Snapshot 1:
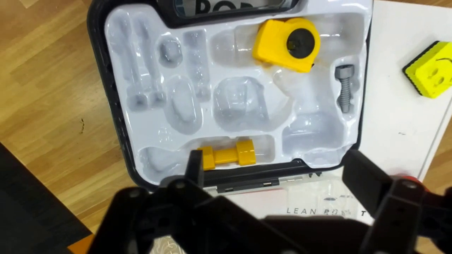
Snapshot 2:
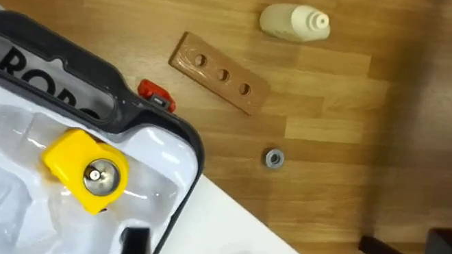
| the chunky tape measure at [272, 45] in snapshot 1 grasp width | 6.8 centimeters |
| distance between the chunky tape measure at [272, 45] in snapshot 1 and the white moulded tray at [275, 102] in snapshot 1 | 6.7 centimeters |
